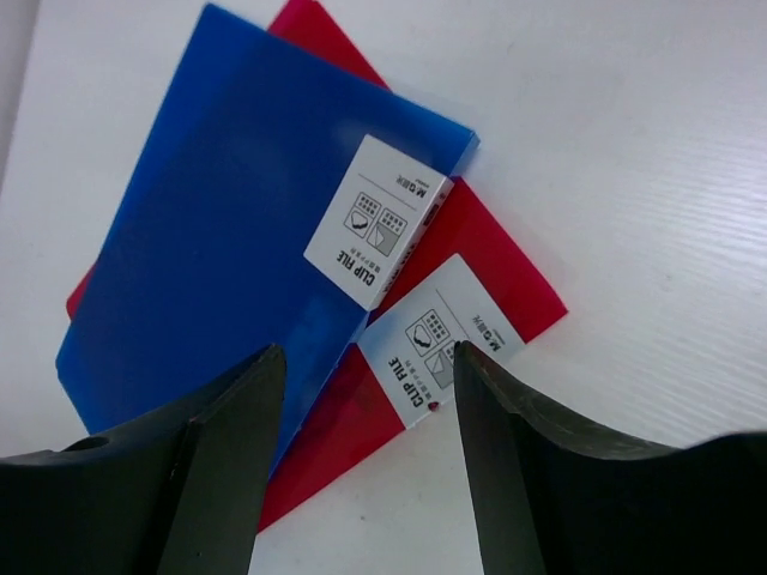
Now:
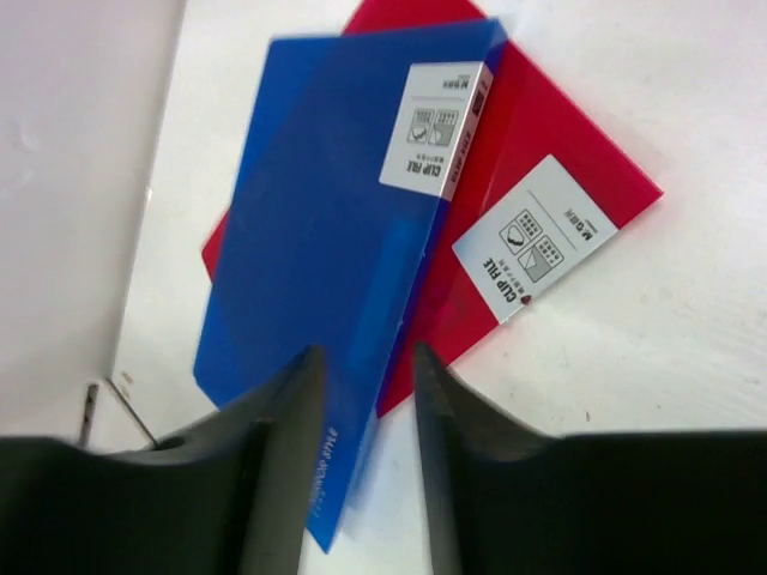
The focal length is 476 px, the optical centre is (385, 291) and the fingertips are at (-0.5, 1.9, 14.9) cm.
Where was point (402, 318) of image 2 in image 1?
[302, 416]
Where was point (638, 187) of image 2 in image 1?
[546, 303]
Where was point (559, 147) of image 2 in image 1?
[469, 250]
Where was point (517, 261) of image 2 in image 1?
[423, 364]
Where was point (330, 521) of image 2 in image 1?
out of view
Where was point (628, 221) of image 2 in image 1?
[535, 336]
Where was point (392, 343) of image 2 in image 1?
[289, 439]
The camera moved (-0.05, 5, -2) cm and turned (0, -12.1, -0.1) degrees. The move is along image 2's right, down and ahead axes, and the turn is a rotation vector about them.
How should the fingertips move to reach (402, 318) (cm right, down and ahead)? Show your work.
In image 1: (302, 416)
Lens distortion: small
With the camera's turn undone = (302, 416) rotated by (0, 12.1, 0.1) degrees = (403, 414)
Shift in y = 414 − 318 = 96 px
Pixels from centre = 414 − 291 = 123 px
Depth = (focal length × move down − pixels from centre × move ahead) / shift = (476 × 5 − 123 × (-2)) / 96 = (2380 − (-246)) / 96 = 2626 / 96 = 27.4 cm
Right of the camera = (x − centre x) × depth / focal length = (402 − 385) × 27.4 / 476 = 1.0 cm
Down from the camera = (y − centre y) × depth / focal length = (318 − 291) × 27.4 / 476 = 1.6 cm
Offset = (right, down, depth) − fingertips = (1.0, 1.6, 27.4) − (-0.5, 1.9, 14.9) = (1.5, -0.3, 12.5) cm
Between the fingers? no
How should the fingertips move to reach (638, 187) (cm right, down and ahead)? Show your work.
In image 1: (546, 303)
Lens distortion: small
With the camera's turn undone = (546, 303) rotated by (0, 12.1, 0.1) degrees = (669, 305)
Shift in y = 305 − 187 = 118 px
Pixels from centre = 305 − 291 = 14 px
Depth = (focal length × move down − pixels from centre × move ahead) / shift = (476 × 5 − 14 × (-2)) / 118 = (2380 − (-28)) / 118 = 2408 / 118 = 20.4 cm
Right of the camera = (x − centre x) × depth / focal length = (638 − 385) × 20.4 / 476 = 10.8 cm
Down from the camera = (y − centre y) × depth / focal length = (187 − 291) × 20.4 / 476 = -4.5 cm
Offset = (right, down, depth) − fingertips = (10.8, -4.5, 20.4) − (-0.5, 1.9, 14.9) = (11.3, -6.4, 5.5) cm
Between the fingers? no
